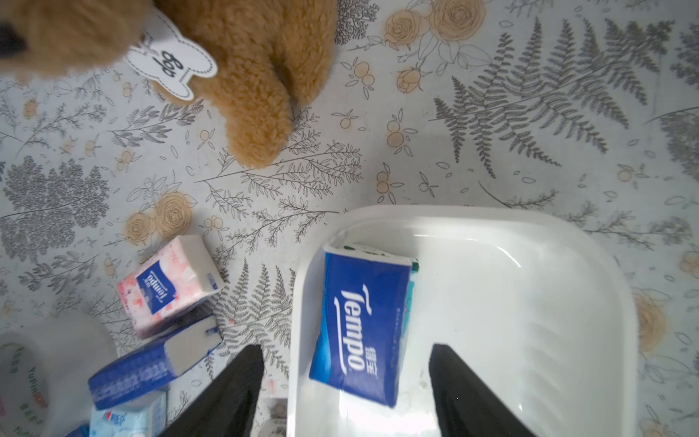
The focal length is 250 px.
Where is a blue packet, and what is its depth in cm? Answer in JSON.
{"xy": [370, 278], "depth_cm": 13.3}
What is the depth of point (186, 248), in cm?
20.0
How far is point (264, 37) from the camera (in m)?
0.15
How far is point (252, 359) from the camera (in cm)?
8.7
